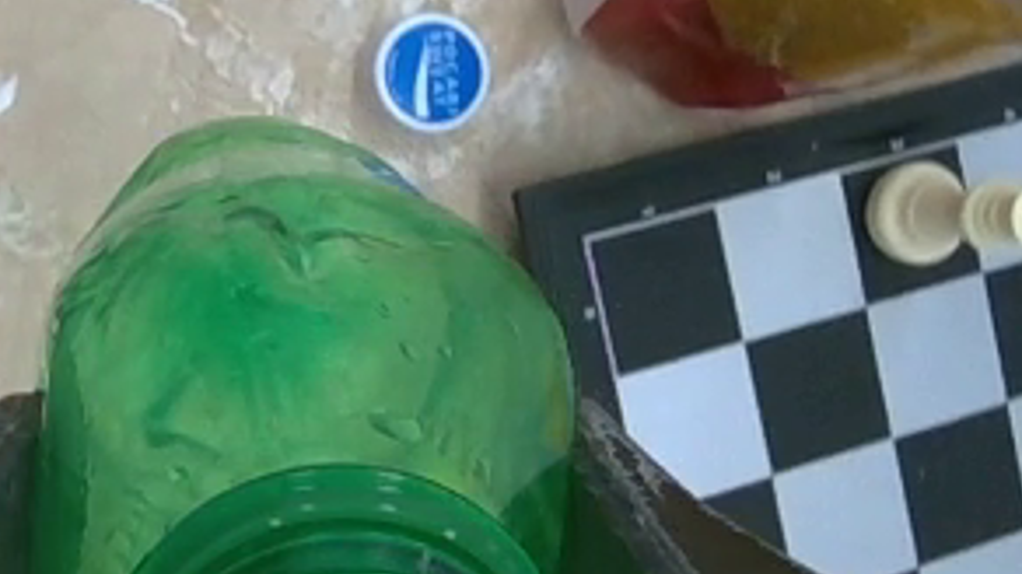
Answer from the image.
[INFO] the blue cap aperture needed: 2.8 centimetres
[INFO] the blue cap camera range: 33.4 centimetres
